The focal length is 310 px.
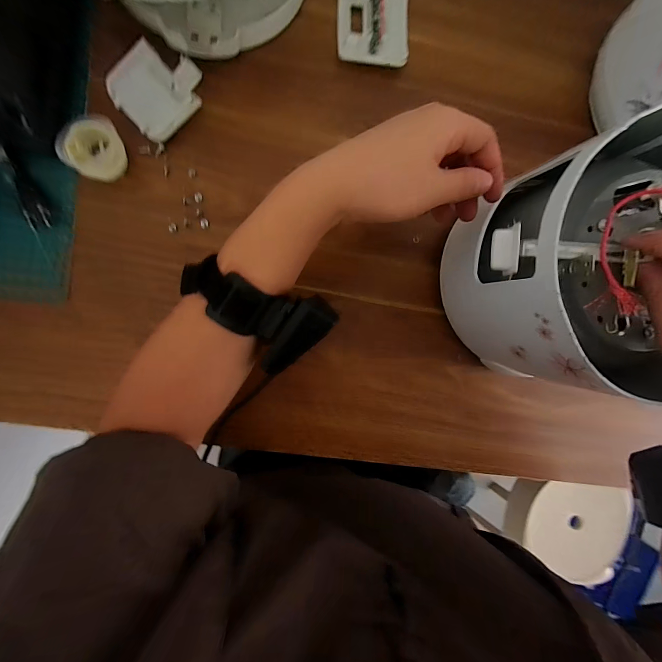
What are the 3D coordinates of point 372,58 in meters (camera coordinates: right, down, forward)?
(0.044, -0.287, 0.323)

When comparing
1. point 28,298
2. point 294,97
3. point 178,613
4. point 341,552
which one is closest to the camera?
point 178,613

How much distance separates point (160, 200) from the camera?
0.30 metres

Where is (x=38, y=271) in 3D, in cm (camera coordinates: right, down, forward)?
(-27.2, -5.5, 28.5)

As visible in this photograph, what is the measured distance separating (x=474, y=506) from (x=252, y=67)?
1.36 metres

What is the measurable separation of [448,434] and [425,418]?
3.1 cm

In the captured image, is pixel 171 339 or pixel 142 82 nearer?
pixel 171 339

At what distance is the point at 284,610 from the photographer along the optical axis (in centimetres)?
18.3

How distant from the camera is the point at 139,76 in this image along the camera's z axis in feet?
0.96

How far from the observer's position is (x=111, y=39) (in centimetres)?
30.5

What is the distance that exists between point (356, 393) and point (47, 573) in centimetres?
25.5

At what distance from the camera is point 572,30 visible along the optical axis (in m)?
0.35

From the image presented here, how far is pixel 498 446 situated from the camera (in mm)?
341

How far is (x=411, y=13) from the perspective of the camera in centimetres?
33.8

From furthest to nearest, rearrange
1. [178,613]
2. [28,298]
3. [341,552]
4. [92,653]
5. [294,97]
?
[294,97] > [28,298] > [341,552] > [178,613] > [92,653]

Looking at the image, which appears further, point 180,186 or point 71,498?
point 180,186

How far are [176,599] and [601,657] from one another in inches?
9.66

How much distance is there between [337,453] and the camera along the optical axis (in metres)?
0.33

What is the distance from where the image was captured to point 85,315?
1.001 feet

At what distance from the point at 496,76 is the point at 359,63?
161 mm

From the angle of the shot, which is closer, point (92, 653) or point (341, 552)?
point (92, 653)

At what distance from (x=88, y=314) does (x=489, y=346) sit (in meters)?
0.41

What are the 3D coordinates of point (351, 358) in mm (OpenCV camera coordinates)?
(22, 30, 333)
